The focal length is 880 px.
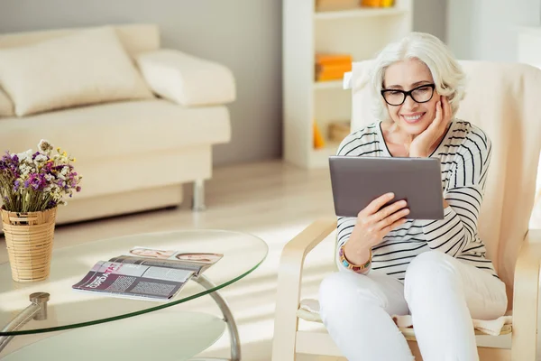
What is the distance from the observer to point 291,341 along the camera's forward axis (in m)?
2.04

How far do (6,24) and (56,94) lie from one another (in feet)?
2.33

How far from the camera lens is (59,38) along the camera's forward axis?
4191mm

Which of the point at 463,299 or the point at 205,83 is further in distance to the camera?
the point at 205,83

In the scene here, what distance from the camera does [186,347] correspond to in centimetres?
230

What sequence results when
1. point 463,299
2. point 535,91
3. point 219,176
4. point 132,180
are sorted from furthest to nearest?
1. point 219,176
2. point 132,180
3. point 535,91
4. point 463,299

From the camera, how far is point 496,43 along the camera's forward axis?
5254 mm

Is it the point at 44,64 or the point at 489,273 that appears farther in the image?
the point at 44,64

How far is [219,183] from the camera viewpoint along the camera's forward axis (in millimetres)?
4676

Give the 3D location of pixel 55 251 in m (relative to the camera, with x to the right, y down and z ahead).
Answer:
(-0.59, 0.20, 2.43)

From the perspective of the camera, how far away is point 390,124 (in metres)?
2.21

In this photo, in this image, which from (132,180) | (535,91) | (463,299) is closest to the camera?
(463,299)

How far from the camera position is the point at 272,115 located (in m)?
5.22

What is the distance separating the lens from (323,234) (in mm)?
2236

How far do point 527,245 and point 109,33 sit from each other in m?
2.82

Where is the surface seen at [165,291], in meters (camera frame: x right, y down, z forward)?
(-0.24, 0.26, 2.03)

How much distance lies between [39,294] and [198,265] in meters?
0.39

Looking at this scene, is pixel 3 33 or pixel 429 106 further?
pixel 3 33

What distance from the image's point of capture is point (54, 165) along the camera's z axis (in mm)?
2125

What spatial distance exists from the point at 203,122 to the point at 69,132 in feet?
2.04

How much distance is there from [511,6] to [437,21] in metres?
0.62

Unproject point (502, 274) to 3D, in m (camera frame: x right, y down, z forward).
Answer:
(0.63, 0.25, 2.37)

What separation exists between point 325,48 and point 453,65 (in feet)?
10.3
